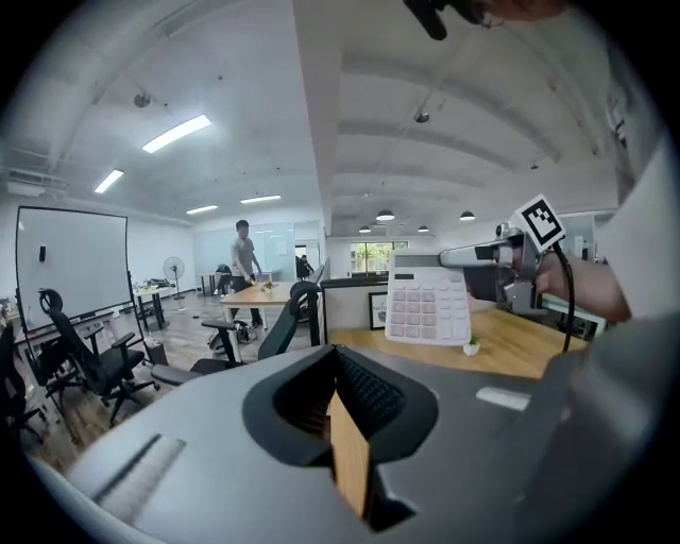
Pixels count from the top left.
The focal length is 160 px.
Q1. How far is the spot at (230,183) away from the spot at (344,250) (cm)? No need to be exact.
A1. 483 centimeters

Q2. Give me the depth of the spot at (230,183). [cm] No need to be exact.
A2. 422 centimeters

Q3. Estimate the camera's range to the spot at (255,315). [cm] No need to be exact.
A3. 275 centimeters

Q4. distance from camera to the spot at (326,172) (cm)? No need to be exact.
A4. 181 centimeters

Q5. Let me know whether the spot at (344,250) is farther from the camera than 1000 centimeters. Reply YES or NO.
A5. NO

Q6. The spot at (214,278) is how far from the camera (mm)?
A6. 4872 millimeters

